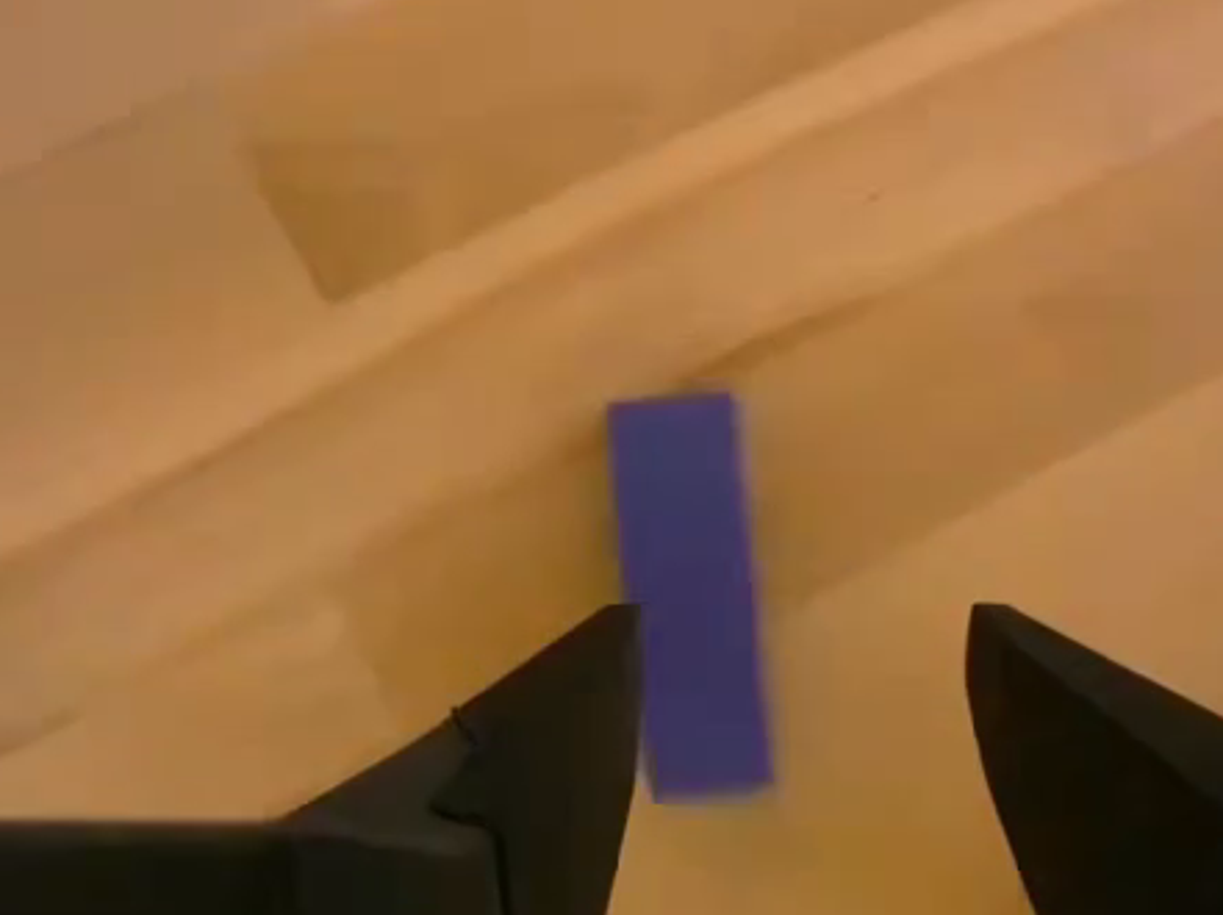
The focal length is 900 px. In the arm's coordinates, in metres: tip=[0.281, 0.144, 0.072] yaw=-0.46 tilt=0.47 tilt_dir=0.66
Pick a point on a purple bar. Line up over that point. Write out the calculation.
Purple bar: at (686, 594)
Going straight down, the gripper lands at: (690, 610)
Offset right in the picture ≈ 0.000 m
Offset up in the picture ≈ 0.003 m
Picture right, in the arm's axes = (cos(yaw), sin(yaw)) = (cos(-0.46), sin(-0.46)) = (0.896, -0.444)
Picture up, in the arm's axes = (-sin(yaw), cos(yaw)) = (0.444, 0.896)
Move = offset right × picture right + offset up × picture up = 0.000 × (0.896, -0.444) + 0.003 × (0.444, 0.896) = (0.001, 0.003) m
Target = tip + move = (0.281, 0.144) + (0.001, 0.003) = (0.282, 0.147) m
Distance to move = √(0.001² + 0.003²) = 0.003 m
Lined up to begin with (within 0.02 m)? 0.003 < 0.02, so yes
